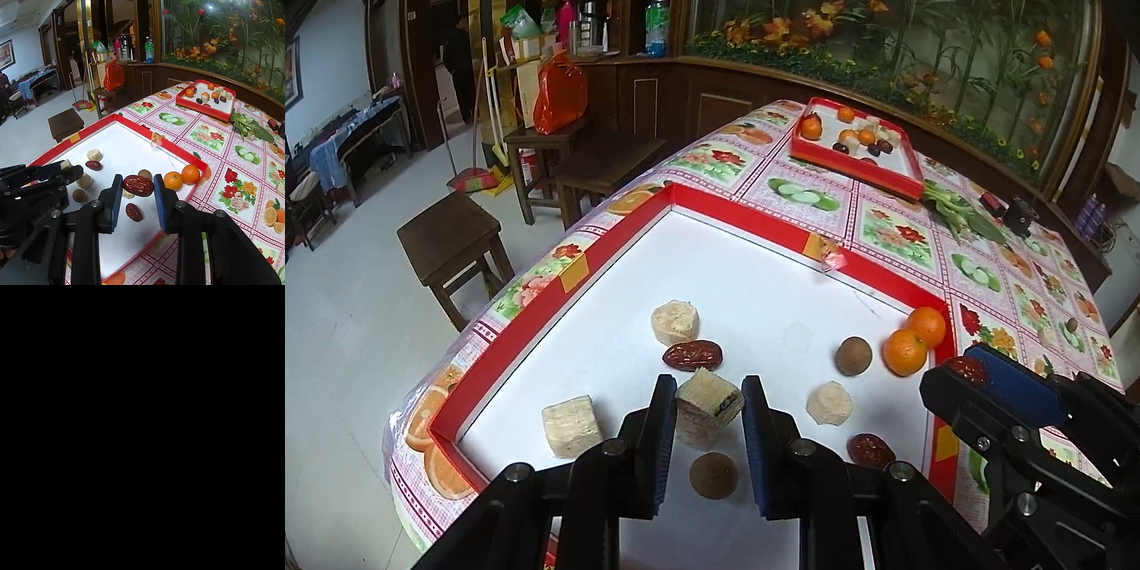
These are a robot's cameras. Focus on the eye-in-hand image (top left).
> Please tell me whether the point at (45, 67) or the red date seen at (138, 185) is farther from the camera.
The point at (45, 67).
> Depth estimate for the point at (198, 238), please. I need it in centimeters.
4.9 cm.
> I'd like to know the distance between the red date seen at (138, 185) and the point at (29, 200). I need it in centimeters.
9.4 cm.
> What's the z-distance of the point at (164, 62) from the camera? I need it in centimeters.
120.2 cm.
